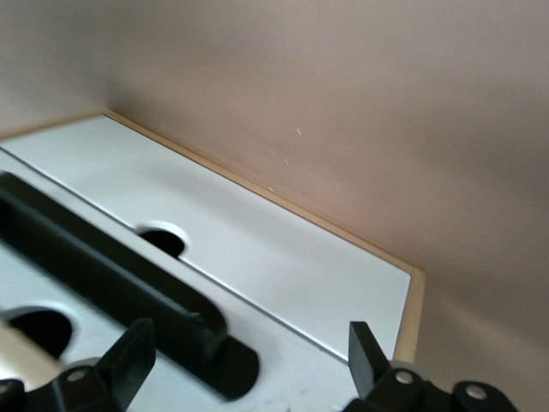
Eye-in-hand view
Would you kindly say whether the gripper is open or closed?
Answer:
The gripper is open.
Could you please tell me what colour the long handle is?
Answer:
The long handle is black.
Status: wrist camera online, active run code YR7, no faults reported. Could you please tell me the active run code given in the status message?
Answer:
The active run code is YR7.
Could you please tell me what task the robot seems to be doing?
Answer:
Opening or closing a drawer
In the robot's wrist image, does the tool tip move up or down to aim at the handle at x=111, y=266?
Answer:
Go up.
